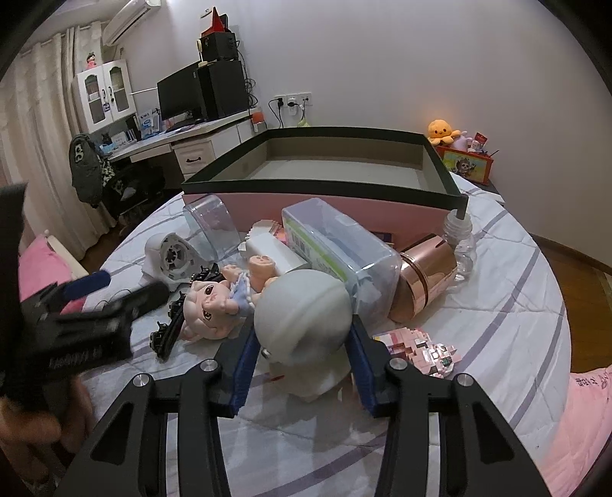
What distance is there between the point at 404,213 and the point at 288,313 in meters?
0.133

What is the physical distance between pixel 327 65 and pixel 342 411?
151.6 cm

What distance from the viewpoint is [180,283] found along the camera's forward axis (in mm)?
194

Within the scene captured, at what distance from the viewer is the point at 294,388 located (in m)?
0.108

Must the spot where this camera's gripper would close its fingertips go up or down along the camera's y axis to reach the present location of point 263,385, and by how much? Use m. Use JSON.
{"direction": "down", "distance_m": 0.037}

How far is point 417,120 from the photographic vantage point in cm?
105.2

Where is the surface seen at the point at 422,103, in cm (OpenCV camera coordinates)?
(67.3, -88.9, 96.9)

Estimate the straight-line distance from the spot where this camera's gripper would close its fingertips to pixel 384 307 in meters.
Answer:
0.049

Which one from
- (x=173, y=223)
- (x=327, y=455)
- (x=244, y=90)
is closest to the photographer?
(x=327, y=455)

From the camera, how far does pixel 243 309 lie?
131 mm

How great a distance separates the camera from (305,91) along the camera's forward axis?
1.163 meters

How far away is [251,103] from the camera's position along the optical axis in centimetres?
130.2

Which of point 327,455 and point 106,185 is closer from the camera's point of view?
point 327,455

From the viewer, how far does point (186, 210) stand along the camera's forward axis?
20.1 cm

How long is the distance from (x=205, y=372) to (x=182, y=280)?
14.1 cm

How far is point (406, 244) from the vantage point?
0.625ft

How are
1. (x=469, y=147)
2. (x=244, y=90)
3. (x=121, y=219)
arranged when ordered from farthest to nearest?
(x=121, y=219) → (x=244, y=90) → (x=469, y=147)

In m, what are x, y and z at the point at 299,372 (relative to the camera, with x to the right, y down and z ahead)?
(-0.001, 0.053, 0.104)

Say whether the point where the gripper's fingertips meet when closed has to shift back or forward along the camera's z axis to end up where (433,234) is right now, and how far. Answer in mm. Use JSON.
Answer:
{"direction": "forward", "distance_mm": 23}

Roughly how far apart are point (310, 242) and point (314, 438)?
11.3cm

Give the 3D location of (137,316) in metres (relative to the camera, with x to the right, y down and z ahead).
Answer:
(-0.100, 0.033, 0.116)

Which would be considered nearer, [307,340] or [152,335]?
[307,340]

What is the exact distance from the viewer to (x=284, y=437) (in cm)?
10.1

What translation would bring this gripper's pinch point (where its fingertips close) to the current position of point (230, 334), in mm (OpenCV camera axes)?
(-48, 11, 17)

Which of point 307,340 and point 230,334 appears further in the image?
point 230,334

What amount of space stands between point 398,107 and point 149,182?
186.3cm

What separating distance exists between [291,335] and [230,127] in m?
1.363
